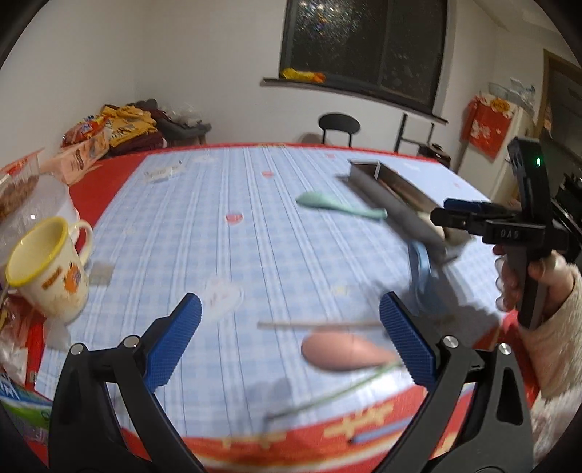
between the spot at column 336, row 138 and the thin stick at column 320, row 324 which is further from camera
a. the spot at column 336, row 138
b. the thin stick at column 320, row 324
a

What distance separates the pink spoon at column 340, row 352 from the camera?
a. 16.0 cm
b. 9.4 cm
a

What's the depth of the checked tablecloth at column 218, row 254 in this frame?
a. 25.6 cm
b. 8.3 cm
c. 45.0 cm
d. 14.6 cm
a

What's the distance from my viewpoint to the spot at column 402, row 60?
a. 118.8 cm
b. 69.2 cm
a

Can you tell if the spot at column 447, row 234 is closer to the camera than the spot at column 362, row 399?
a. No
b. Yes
a

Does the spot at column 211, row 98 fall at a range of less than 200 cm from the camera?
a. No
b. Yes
b

